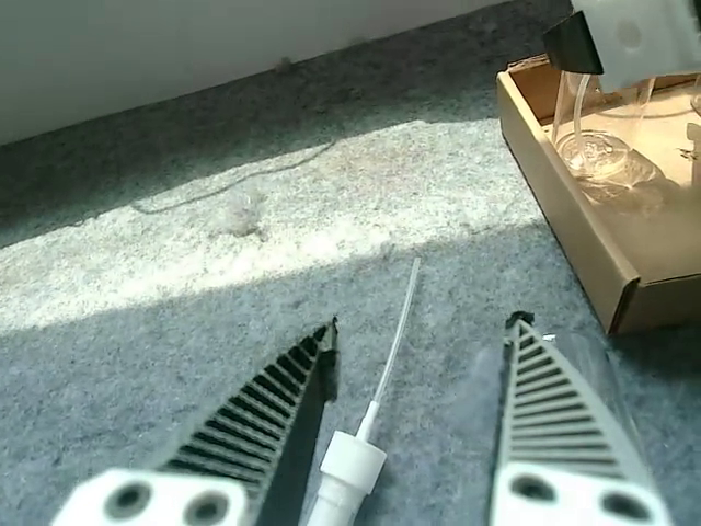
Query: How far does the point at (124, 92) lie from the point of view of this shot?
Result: Measured from the camera, the point at (124, 92) is 41.1 cm away.
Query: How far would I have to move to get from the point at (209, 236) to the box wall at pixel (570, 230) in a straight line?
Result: The box wall at pixel (570, 230) lies at a distance from the point at (209, 236) of about 20.3 cm.
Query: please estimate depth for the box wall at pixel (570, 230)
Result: The box wall at pixel (570, 230) appears at a camera distance of 22.5 cm.
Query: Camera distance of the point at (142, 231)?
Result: The distance between the lens and the point at (142, 231) is 32.2 cm.
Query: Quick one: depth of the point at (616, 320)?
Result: In camera coordinates, the point at (616, 320) has a depth of 20.1 cm.
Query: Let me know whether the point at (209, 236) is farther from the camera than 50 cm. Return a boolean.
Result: false
